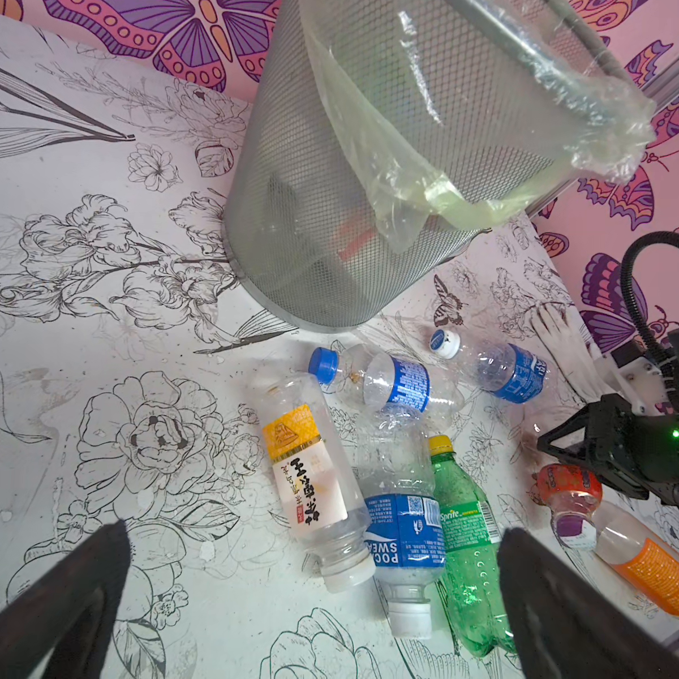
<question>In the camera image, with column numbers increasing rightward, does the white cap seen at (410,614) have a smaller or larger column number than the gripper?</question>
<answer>larger</answer>
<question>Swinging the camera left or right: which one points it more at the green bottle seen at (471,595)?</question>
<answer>right</answer>
